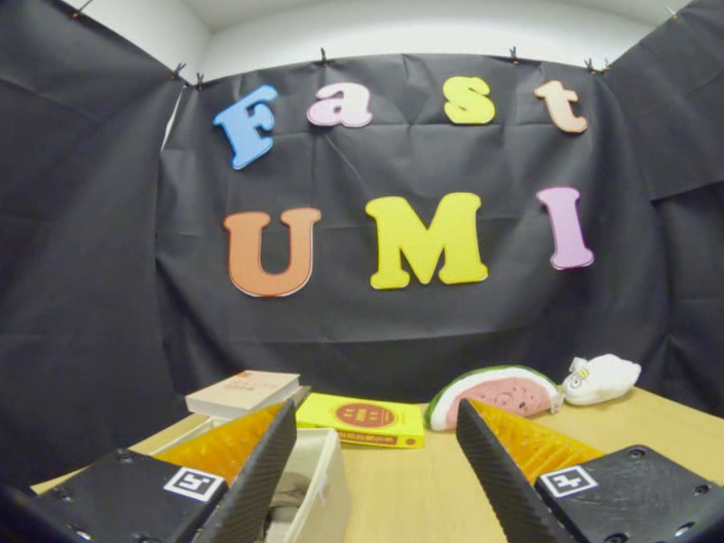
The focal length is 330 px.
In camera coordinates, the surface at (x=394, y=382) has a depth of 959 millimeters.
Of the surface at (x=444, y=466) and the surface at (x=458, y=250), the more distant from the viewpoint is the surface at (x=458, y=250).
The camera sees the surface at (x=304, y=166) at a depth of 1127 millimeters.
From the look of it, the surface at (x=196, y=333) is 1055 millimeters from the camera.
Relative to the camera, the surface at (x=175, y=279) sits at a depth of 1065 millimeters.
The surface at (x=451, y=286) has a depth from the camera of 983 millimeters.
